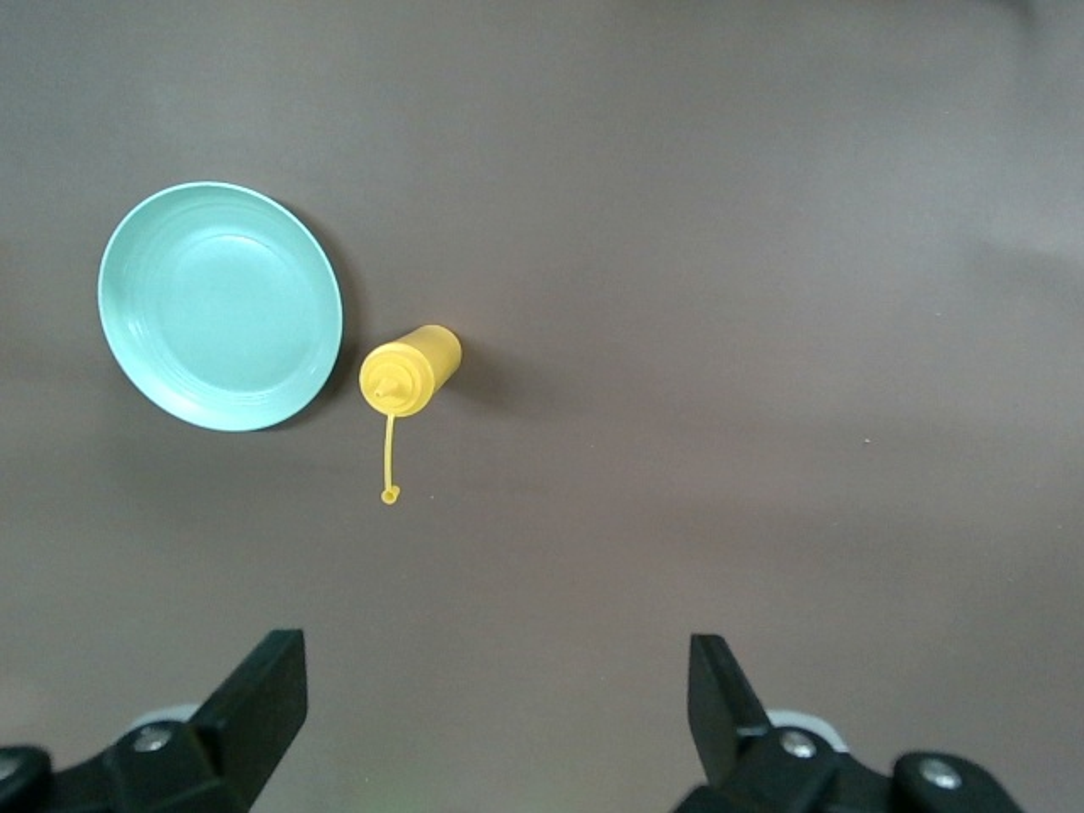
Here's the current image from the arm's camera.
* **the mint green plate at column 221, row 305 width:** 19.7 cm
